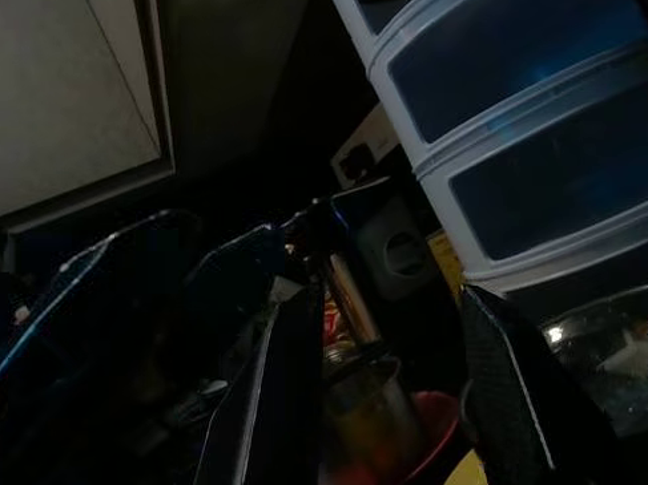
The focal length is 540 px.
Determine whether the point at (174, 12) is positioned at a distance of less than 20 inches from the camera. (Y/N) N
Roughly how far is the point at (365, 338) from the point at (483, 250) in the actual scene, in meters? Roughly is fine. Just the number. 0.36
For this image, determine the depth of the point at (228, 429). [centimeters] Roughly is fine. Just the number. 7
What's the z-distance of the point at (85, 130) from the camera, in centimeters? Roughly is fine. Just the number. 111
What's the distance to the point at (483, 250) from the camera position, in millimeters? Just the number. 428
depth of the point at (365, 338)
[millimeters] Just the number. 753
